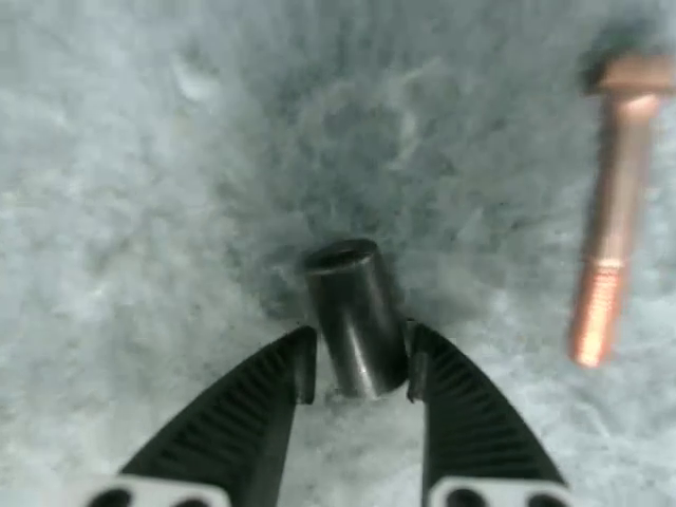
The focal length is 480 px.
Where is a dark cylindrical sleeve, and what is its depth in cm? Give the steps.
Pixel: (354, 306)
Edge pixels: (335, 242), (385, 393)
Apparent span = √((385 − 335)² + (393 − 242)²) = 159 px
Actual span ≈ 3.7 cm
Distance from the camera = focal length × actual span ÷ apparent span = 480 × 3.7 ÷ 159 = 11.2 cm
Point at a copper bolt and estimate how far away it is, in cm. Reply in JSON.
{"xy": [613, 211], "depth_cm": 11.0}
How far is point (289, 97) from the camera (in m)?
0.11
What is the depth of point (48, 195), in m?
0.11
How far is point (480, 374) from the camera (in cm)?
10.4
